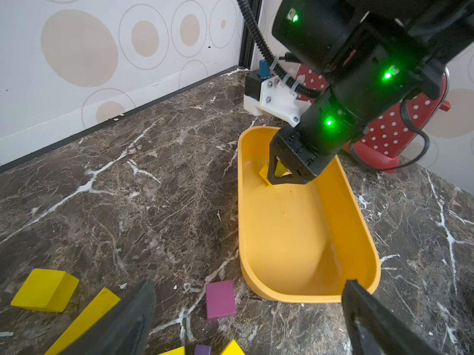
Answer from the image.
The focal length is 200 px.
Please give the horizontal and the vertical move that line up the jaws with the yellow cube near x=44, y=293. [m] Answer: 0.191m to the left and 0.087m down, then it's aligned.
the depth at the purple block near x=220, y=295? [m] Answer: 0.211m.
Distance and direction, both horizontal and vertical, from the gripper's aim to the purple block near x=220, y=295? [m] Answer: Shift it 0.030m to the left and 0.112m down.
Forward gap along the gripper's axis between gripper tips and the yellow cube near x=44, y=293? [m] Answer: Close to 0.057m.
